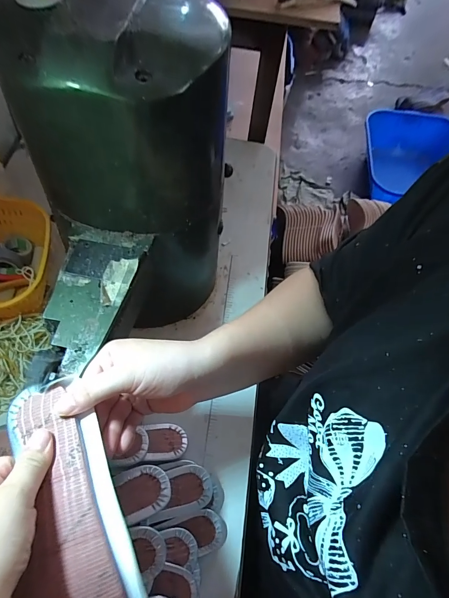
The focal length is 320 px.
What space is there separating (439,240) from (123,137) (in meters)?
0.245

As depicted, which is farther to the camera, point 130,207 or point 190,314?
point 190,314

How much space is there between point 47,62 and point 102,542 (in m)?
0.339

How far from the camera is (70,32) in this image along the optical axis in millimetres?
270

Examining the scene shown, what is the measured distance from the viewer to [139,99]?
0.898ft

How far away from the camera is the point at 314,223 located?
1.119 m

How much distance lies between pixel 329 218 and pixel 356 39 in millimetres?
1645

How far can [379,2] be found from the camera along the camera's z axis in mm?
2329

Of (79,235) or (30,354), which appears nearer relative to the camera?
(79,235)

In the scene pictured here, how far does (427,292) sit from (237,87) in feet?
4.026

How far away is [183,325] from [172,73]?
31.7cm

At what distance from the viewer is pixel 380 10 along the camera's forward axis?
2322 mm

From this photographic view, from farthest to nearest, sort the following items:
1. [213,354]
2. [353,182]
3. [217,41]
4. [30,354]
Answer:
[353,182] → [30,354] → [217,41] → [213,354]

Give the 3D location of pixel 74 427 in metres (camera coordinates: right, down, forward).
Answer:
(-0.117, 0.103, 0.231)

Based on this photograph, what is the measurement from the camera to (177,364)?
0.842 feet

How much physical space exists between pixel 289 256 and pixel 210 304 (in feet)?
1.884

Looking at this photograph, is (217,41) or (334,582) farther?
(217,41)

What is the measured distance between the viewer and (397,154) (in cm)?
180.6

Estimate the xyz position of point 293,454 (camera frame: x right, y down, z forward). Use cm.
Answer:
(7.0, 16.4, 31.0)

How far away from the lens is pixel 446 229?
212 millimetres

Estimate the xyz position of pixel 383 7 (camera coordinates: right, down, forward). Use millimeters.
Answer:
(903, -1612, 2337)

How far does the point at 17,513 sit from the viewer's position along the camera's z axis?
0.163 meters

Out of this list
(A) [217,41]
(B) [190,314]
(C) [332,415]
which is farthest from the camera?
(B) [190,314]
